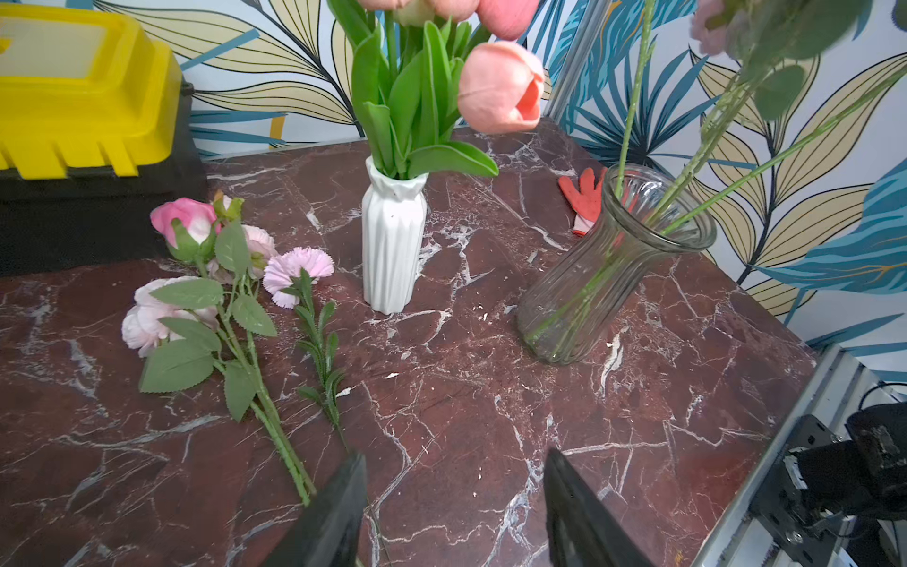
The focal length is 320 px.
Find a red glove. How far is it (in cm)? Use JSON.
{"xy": [584, 199], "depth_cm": 62.8}
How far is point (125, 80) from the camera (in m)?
0.265
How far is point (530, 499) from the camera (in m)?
0.315
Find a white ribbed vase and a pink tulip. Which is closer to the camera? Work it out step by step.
White ribbed vase: pixel (395, 207), depth ≈ 27.6 cm
Pink tulip: pixel (502, 79), depth ≈ 13.4 cm
Depths: 13.4 < 27.6
Answer: pink tulip
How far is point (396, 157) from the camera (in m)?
0.239
